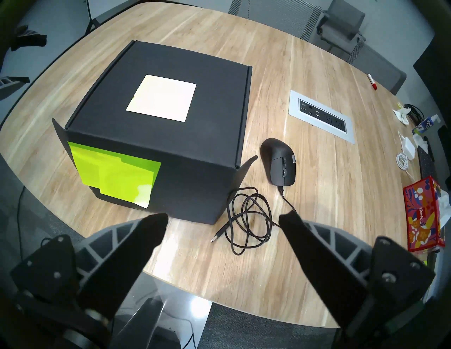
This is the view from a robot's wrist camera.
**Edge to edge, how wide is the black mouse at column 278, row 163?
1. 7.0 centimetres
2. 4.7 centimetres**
1

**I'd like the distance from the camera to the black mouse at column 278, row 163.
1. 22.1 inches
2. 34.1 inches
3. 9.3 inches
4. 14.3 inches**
4

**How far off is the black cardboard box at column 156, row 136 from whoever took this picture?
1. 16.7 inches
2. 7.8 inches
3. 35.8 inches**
2

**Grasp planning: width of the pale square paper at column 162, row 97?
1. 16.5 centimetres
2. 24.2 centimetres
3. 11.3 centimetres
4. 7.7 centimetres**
4

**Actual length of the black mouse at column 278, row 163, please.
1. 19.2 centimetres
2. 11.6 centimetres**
2

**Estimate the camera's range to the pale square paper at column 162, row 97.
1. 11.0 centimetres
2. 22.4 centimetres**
2

